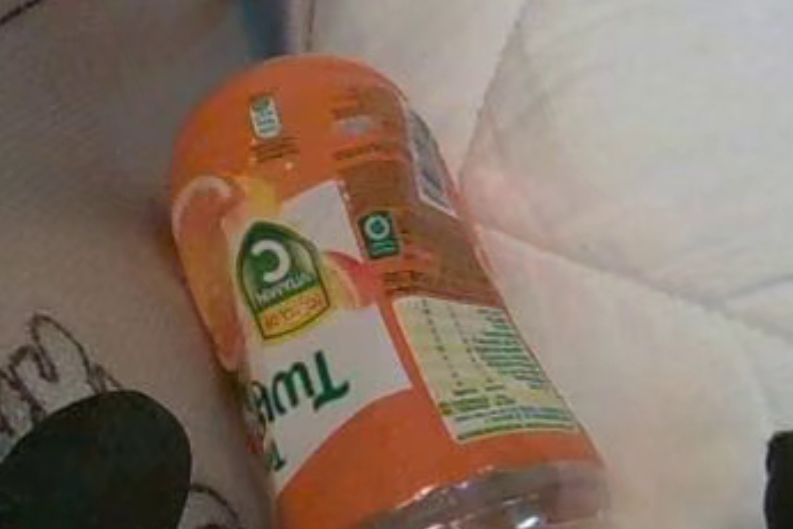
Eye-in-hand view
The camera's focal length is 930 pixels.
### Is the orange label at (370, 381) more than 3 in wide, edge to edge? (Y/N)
N

